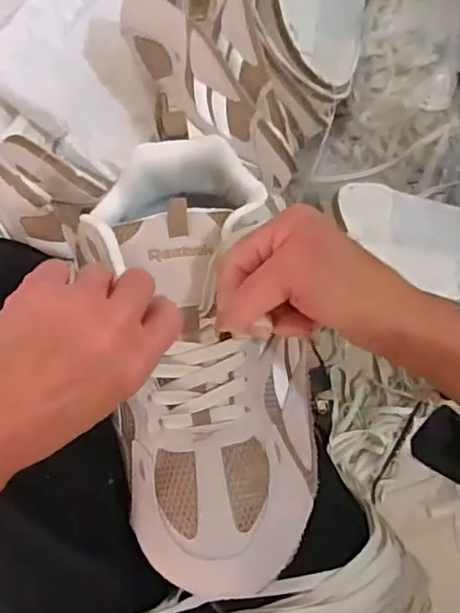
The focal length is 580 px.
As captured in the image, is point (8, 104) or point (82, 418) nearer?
point (82, 418)

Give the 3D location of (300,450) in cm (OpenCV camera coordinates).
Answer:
(4.4, 9.0, 35.3)

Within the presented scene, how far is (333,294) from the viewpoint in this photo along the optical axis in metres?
0.276

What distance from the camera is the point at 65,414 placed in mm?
238

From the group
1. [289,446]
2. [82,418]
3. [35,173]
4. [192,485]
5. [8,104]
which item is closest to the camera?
[82,418]

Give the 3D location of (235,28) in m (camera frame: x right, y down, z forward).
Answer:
(0.005, -0.275, 0.603)

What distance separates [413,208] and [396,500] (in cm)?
36.5

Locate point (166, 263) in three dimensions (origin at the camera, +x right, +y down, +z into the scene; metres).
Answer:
(-0.036, -0.024, 0.333)

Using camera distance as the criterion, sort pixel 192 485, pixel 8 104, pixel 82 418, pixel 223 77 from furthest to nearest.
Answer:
pixel 8 104
pixel 223 77
pixel 192 485
pixel 82 418

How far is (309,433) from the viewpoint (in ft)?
1.206

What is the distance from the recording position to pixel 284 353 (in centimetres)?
36.7

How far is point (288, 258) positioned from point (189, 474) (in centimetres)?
13.1

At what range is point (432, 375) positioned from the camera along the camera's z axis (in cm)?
28.5

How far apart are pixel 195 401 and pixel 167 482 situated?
4.8 cm

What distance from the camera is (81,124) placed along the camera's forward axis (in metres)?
0.695

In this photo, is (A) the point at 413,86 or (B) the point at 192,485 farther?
(A) the point at 413,86

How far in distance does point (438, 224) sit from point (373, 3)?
27.9 centimetres

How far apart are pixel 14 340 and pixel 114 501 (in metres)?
0.158

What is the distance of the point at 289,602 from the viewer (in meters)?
0.336

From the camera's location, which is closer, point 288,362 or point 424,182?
point 288,362

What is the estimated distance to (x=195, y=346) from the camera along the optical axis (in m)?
0.330

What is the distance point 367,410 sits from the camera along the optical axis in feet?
2.362

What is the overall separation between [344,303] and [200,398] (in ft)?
0.336
